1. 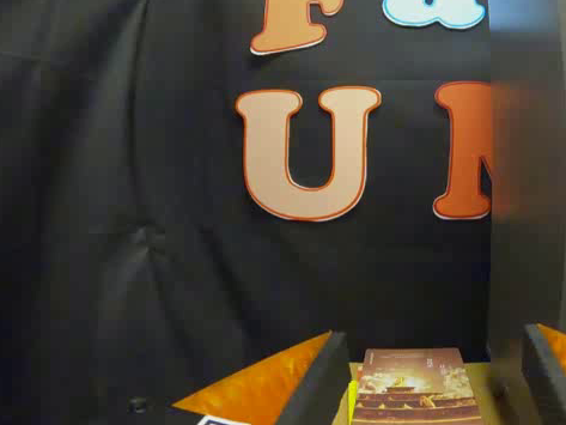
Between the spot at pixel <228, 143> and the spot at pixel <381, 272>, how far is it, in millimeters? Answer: 497 mm
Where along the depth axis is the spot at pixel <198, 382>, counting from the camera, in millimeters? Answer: 1010 mm
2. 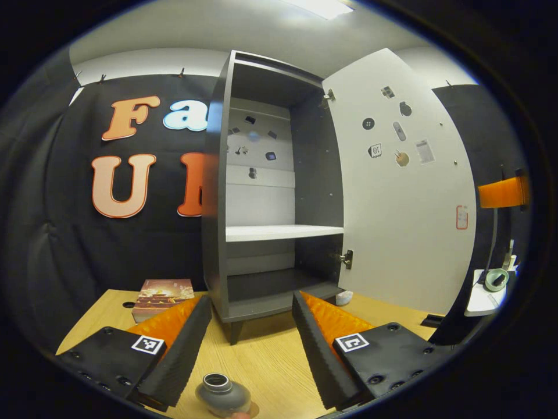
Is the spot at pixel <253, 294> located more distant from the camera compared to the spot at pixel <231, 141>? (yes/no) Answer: no
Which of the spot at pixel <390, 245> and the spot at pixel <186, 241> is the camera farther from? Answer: the spot at pixel <186, 241>
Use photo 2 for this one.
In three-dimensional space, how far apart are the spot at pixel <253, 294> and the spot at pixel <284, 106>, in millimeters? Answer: 881 mm
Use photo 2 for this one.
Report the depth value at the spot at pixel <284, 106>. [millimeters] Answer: 761 mm
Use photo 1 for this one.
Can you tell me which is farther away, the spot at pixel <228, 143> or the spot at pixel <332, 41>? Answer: the spot at pixel <228, 143>
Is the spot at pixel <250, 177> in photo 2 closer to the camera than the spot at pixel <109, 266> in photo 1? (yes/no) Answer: yes
